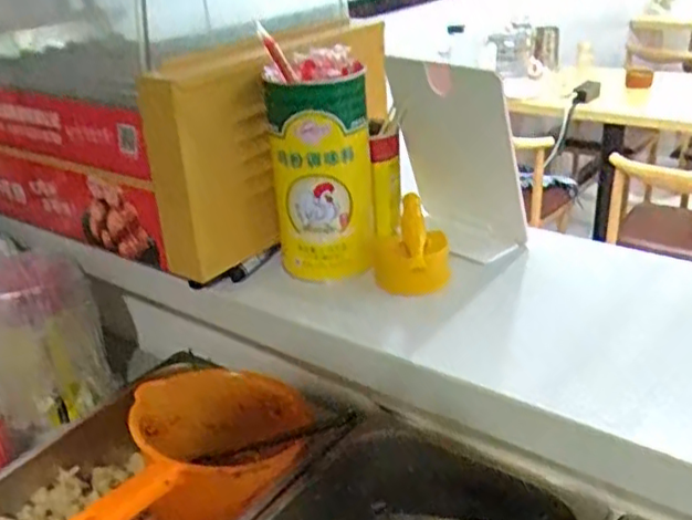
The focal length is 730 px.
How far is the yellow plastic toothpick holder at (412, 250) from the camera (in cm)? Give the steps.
Edge pixels: (412, 192), (412, 295)
Real size: about 10.0 cm
Size in pixels = 295 - 192 = 103 px
Depth = focal length * real size / size in pixels = 730 * 10.0 / 103 = 70.9 cm
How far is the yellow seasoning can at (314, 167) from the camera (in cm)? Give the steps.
Edge pixels: (311, 50), (335, 279)
Real size: about 22.6 cm
Size in pixels = sqrt((335 - 311)^2 + (279 - 50)^2) = 230 px
Depth = focal length * real size / size in pixels = 730 * 22.6 / 230 = 71.7 cm
